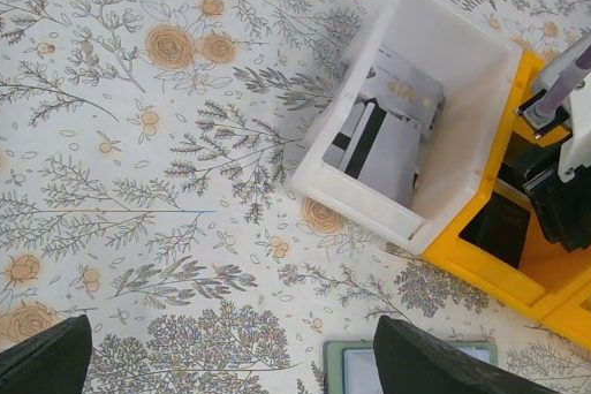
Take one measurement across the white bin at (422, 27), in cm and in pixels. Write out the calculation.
Actual size ~ 12.1 cm
Edges: (345, 80), (488, 158)
Apparent size = sqrt((488 - 345)**2 + (158 - 80)**2) = 163 px
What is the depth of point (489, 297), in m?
0.44
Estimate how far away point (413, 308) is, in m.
0.42
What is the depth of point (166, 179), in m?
0.38
